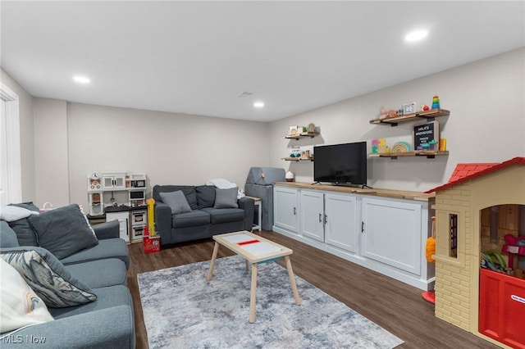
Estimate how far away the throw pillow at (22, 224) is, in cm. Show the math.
Edges: (24, 202), (24, 246)
Physical size ≈ 35.5 cm
Size in pixels = 246 - 202 = 44 px
Focal length ≈ 250 px
Distance = focal length × physical size / size in pixels = 250 × 35.5 / 44 = 201.7 cm
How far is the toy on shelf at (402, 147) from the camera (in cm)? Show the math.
Edges: (391, 148), (411, 147)
Physical size ≈ 25.2 cm
Size in pixels = √((411 - 391)² + (148 - 147)²) = 20 px
Distance = focal length × physical size / size in pixels = 250 × 25.2 / 20 = 315.0 cm
